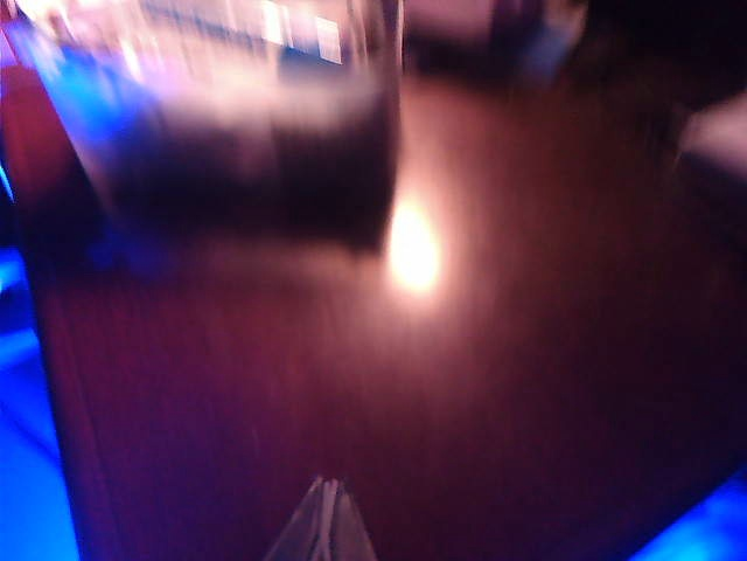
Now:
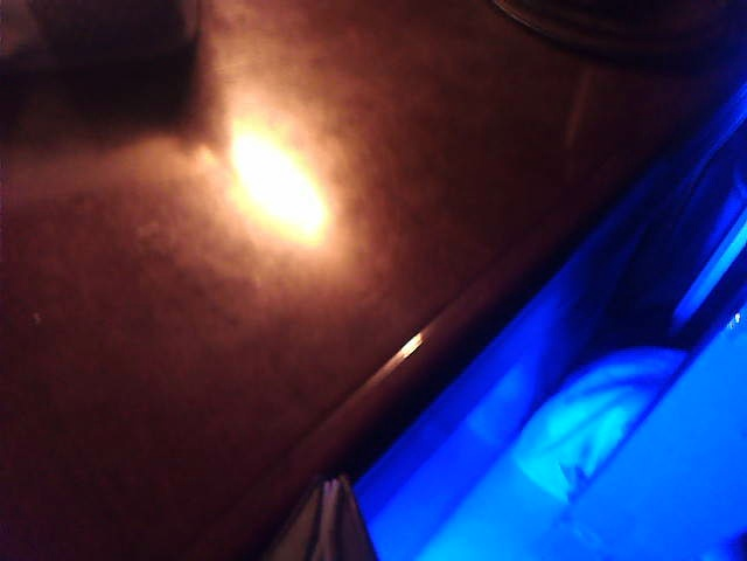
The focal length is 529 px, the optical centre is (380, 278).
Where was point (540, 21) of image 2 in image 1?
[714, 232]
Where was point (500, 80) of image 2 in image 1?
[666, 292]
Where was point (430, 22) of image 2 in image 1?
[604, 210]
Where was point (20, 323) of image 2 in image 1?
[245, 454]
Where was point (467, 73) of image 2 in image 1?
[635, 277]
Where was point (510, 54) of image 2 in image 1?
[679, 263]
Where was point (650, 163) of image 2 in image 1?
out of view
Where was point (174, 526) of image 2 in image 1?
out of view
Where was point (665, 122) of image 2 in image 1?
out of view
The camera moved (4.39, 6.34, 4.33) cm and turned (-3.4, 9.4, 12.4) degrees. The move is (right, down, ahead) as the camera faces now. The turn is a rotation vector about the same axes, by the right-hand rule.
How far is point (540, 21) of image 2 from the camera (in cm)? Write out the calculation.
Same point in image 1: (714, 232)
Lens distortion: small
Without the rotation = (714, 232) rotated by (3.4, -9.4, -12.4) degrees = (587, 148)
Shift in y = 148 - 21 = 127 px
Pixels from centre = 148 - 278 = -130 px
Depth = (focal length * move down - pixels from centre * move ahead) / shift = (529 * 6.34 - (-130) * 4.33) / 127 = (3353.86 - (-562.9)) / 127 = 3916.76 / 127 = 30.8 cm
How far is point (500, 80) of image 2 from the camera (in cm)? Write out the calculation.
Same point in image 1: (666, 292)
Lens distortion: small
Without the rotation = (666, 292) rotated by (3.4, -9.4, -12.4) degrees = (557, 212)
Shift in y = 212 - 80 = 132 px
Pixels from centre = 212 - 278 = -66 px
Depth = (focal length * move down - pixels from centre * move ahead) / shift = (529 * 6.34 - (-66) * 4.33) / 132 = (3353.86 - (-285.78)) / 132 = 3639.64 / 132 = 27.6 cm
